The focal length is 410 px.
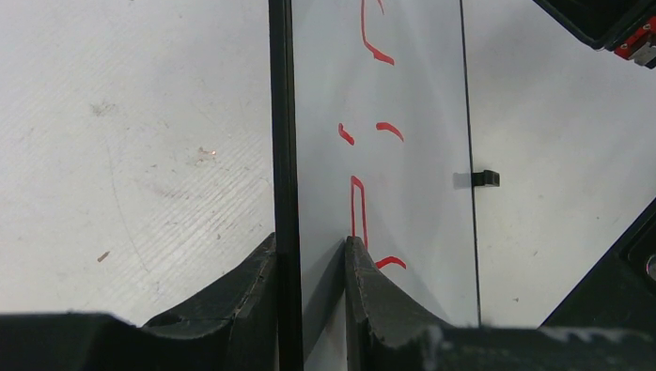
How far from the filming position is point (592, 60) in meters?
0.420

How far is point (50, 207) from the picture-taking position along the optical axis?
34.6 cm

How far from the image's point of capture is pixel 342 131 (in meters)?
0.155

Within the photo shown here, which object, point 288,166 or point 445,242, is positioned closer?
point 288,166

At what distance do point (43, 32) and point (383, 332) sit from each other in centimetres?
41.1

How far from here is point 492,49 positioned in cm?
40.6

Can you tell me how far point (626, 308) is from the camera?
1.359ft

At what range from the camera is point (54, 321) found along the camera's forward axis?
0.111 feet

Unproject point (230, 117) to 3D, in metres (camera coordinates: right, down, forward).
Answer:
(-0.087, -0.061, 0.369)

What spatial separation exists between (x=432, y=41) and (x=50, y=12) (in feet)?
1.060

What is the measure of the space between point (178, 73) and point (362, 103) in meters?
0.250

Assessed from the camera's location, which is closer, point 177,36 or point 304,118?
point 304,118

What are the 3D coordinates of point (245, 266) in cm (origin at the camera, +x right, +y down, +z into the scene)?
(-2.2, 2.2, 11.0)

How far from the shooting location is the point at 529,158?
40.8 cm

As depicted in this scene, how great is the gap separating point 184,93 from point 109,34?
0.267ft

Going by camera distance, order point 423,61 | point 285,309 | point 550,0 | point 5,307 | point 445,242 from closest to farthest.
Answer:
point 285,309, point 550,0, point 423,61, point 445,242, point 5,307

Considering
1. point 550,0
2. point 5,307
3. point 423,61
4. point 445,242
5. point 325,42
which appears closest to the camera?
point 325,42

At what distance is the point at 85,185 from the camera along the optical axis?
351 millimetres

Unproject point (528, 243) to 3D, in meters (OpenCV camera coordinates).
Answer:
(0.203, 0.059, 0.406)

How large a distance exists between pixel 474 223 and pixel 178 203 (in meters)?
0.280

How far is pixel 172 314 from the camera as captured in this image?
0.079m

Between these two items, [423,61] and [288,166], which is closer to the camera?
[288,166]

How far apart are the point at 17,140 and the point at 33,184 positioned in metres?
0.040
